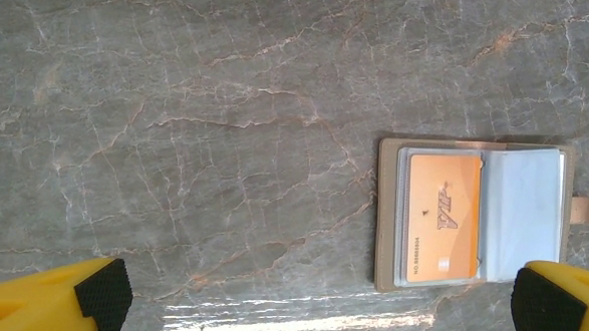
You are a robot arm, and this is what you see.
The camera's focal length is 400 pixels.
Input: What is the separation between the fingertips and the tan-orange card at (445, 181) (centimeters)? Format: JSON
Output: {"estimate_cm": 19.7}
